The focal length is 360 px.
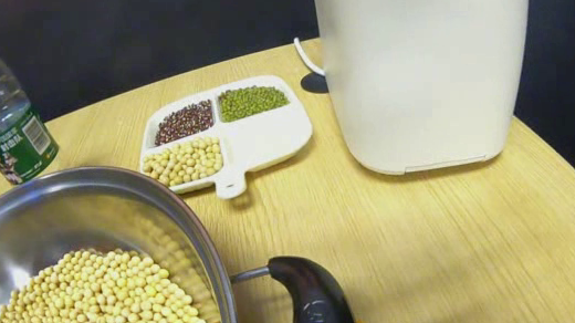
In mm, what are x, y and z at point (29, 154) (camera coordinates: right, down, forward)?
(-217, -8, 242)

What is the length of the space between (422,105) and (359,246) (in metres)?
0.103

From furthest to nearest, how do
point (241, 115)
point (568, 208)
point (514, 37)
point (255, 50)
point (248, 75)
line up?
1. point (255, 50)
2. point (248, 75)
3. point (241, 115)
4. point (568, 208)
5. point (514, 37)

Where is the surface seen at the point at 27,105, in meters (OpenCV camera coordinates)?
(-0.219, -0.056, 0.238)

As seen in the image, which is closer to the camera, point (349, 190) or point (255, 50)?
point (349, 190)

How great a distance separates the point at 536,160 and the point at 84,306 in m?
0.345

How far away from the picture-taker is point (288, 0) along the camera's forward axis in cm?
53.5

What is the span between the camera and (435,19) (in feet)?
0.528

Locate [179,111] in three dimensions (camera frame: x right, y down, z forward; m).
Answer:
(-0.119, -0.064, 0.377)

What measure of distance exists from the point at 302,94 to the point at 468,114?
0.672ft

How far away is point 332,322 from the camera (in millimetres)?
109

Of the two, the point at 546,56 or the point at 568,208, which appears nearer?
the point at 568,208

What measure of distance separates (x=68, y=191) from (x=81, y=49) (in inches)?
16.91

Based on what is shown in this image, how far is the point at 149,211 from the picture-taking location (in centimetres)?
17.9

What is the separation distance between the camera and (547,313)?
5.34 inches

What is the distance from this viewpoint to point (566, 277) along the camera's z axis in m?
0.148

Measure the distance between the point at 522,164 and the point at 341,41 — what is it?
0.558 ft

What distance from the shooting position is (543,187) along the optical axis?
0.205m

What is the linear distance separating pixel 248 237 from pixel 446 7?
19.9 cm

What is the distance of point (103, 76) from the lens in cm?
54.2

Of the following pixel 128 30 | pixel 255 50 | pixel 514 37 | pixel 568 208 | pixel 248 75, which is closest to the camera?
pixel 514 37

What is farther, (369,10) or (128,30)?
(128,30)

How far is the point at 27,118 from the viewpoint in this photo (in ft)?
0.777
